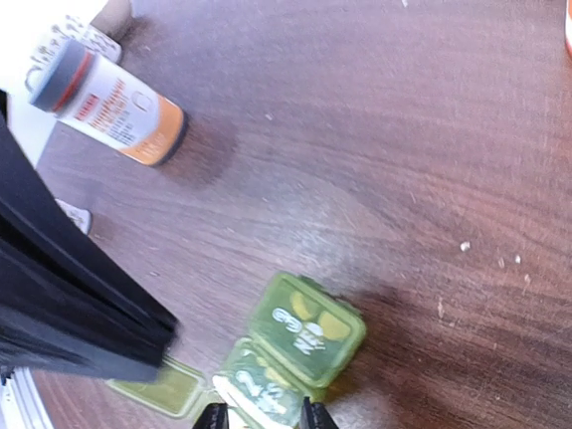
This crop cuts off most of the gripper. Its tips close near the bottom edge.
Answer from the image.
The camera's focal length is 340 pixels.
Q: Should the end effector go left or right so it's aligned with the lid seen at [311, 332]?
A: right
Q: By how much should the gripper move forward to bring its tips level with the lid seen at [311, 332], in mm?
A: 26
